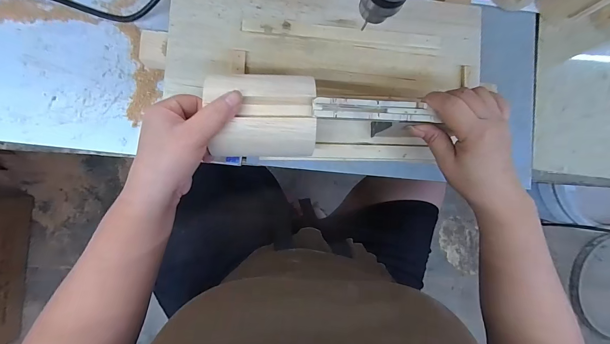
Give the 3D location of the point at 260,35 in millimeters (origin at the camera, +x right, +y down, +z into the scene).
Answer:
(-53, -161, 332)

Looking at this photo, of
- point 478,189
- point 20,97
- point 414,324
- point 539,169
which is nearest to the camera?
point 414,324

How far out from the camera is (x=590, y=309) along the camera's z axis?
1.148 metres

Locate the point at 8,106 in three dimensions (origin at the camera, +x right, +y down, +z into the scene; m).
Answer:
(-0.347, -0.077, 0.330)

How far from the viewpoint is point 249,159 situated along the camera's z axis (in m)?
0.358

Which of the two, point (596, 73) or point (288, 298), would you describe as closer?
point (288, 298)

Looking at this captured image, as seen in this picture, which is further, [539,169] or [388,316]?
[539,169]

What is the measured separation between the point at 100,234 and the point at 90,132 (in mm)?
174

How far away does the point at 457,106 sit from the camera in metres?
0.243

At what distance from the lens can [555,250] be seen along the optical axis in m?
1.142

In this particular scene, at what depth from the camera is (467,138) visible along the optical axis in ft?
0.787

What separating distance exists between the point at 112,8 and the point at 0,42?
129mm

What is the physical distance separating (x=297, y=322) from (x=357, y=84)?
27.3 cm

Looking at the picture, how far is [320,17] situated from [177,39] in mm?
172

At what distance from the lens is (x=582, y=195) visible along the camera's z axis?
2.607 ft

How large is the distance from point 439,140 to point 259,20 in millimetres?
243

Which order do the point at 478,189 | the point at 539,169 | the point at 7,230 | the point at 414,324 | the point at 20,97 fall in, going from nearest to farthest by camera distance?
the point at 414,324, the point at 478,189, the point at 20,97, the point at 539,169, the point at 7,230

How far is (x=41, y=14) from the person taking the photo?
0.340 meters

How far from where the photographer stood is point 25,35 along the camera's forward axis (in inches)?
13.23

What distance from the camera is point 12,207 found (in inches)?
33.49

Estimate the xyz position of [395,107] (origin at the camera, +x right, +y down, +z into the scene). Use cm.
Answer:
(8.3, -5.9, 25.8)

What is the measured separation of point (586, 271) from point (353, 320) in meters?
1.461

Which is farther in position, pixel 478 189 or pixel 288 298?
pixel 478 189
